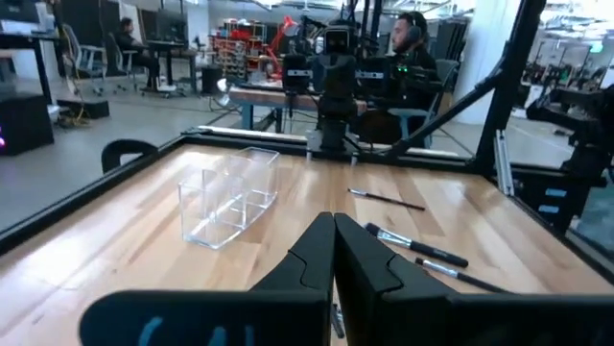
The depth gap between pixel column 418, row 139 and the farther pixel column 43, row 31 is 8.6 feet.
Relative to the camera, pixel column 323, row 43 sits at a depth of 1.9 feet.
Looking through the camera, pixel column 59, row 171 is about 7.7 feet away.
